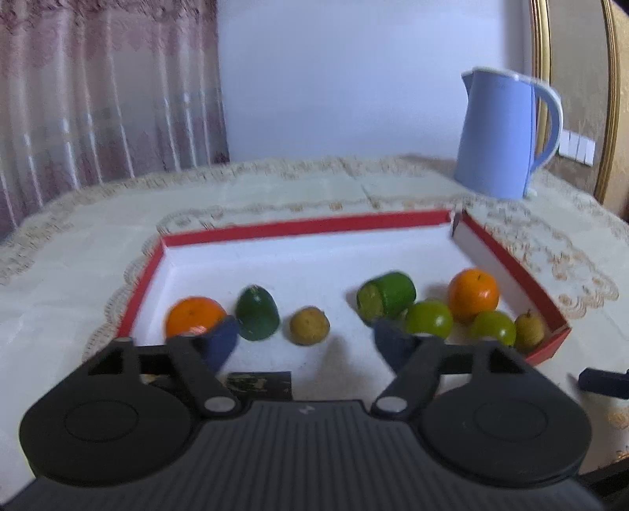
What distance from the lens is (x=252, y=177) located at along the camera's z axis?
48.8 cm

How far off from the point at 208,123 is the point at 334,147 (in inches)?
22.14

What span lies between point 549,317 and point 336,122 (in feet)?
3.446

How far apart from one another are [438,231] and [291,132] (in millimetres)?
969

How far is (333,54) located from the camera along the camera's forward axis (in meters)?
0.916

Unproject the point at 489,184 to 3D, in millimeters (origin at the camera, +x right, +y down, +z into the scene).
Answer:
(317, -113, 428)

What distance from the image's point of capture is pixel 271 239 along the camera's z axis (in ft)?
0.905

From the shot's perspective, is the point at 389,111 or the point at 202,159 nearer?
the point at 389,111

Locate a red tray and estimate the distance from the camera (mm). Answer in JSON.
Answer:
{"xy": [299, 226], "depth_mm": 276}

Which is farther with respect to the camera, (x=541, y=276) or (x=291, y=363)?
(x=541, y=276)

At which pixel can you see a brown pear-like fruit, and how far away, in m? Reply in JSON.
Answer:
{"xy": [528, 328], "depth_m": 0.160}

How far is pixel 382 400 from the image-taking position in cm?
6.1

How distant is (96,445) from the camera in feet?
0.123

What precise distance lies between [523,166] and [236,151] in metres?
1.131

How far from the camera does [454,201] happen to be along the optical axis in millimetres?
406

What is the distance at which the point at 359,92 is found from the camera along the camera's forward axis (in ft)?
3.192

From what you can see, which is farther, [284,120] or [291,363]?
[284,120]

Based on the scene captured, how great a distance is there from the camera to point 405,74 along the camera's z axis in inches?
34.85

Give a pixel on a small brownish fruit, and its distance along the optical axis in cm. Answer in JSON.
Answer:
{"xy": [309, 325], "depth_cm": 18.2}

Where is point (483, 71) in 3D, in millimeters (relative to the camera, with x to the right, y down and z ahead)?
(302, -304, 362)
